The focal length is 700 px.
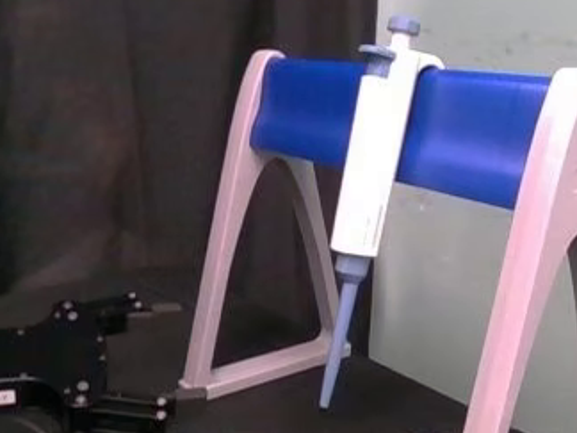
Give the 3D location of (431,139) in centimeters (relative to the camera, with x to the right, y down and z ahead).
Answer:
(8.3, -4.4, 40.3)

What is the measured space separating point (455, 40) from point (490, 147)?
0.545m

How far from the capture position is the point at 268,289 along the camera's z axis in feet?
3.258

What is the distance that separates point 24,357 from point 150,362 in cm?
25.4

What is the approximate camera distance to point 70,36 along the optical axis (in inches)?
31.58

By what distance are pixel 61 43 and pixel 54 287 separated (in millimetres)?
274

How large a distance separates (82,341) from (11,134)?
446mm

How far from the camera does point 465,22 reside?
85.6 cm

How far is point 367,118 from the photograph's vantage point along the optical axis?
0.401 metres

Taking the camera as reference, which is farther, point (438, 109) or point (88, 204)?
point (88, 204)

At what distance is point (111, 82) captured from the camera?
2.749 feet

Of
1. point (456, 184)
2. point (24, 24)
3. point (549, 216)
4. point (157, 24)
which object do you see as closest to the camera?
point (549, 216)

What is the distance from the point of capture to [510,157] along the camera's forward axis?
357 mm

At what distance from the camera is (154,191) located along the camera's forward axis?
2.951 feet

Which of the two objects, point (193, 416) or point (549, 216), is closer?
point (549, 216)

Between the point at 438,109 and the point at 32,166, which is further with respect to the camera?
the point at 32,166

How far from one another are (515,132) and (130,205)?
2.028ft

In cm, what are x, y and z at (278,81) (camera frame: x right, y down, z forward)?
(-0.6, -9.8, 53.1)

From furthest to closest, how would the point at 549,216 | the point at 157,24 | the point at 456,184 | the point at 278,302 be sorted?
the point at 278,302 → the point at 157,24 → the point at 456,184 → the point at 549,216

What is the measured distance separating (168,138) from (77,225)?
0.150 meters

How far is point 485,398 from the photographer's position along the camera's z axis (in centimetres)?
34.5

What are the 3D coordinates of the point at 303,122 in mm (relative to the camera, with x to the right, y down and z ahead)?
(12, -65, 501)

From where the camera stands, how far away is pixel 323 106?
1.586ft
